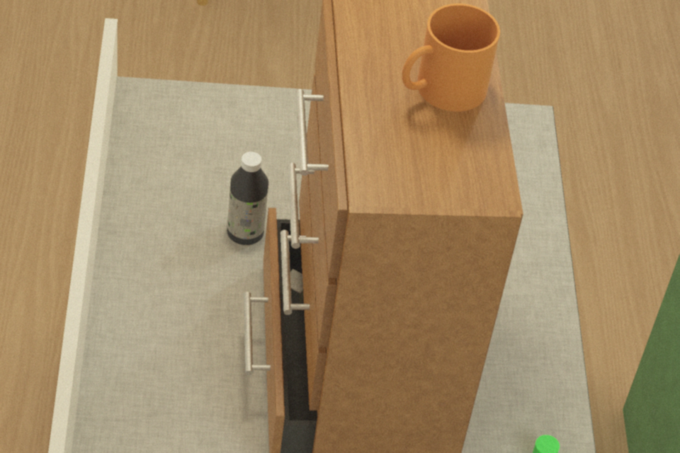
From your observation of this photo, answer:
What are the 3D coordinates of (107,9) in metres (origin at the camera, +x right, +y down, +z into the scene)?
(-0.587, -0.548, 4.403)

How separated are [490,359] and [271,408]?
0.380 metres

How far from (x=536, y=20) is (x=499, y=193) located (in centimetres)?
251.6

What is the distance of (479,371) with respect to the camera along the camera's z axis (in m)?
2.289

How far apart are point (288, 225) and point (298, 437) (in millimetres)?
373

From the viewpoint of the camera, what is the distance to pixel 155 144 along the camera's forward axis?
9.431ft

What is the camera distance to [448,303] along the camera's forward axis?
7.149 ft

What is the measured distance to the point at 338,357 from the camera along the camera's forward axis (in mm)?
2250

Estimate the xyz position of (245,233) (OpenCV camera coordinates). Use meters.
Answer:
(-0.148, 0.012, 2.726)

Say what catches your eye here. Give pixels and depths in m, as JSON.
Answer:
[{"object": "bottle", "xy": [248, 201], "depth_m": 2.671}]

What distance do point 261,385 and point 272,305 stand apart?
0.466 feet

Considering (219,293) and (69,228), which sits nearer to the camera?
(219,293)

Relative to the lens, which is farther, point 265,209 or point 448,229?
point 265,209

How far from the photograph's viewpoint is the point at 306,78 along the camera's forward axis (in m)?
4.303

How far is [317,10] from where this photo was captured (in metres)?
4.478

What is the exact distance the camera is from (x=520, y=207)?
2077 mm

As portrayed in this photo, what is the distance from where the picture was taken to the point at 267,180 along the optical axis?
105.50 inches

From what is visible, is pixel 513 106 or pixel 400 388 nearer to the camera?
pixel 400 388
